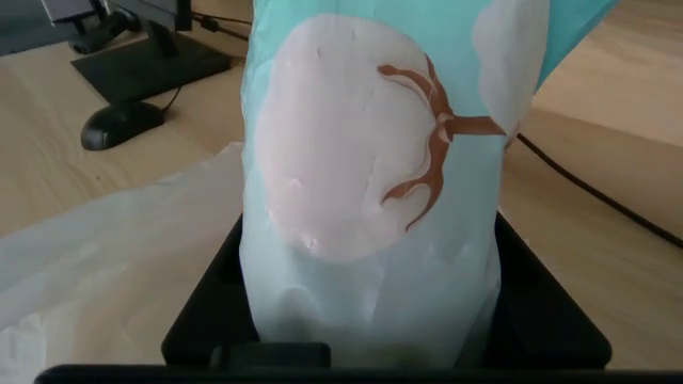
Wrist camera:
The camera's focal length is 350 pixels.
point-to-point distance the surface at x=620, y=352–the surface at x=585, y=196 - 13 cm.
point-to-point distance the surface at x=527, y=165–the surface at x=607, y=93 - 12 cm.
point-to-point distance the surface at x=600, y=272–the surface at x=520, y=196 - 8 cm.
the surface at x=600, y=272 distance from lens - 23 cm.
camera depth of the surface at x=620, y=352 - 19 cm.
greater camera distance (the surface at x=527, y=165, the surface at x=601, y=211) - The surface at x=527, y=165.
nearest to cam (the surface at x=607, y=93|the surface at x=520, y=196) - The surface at x=520, y=196.
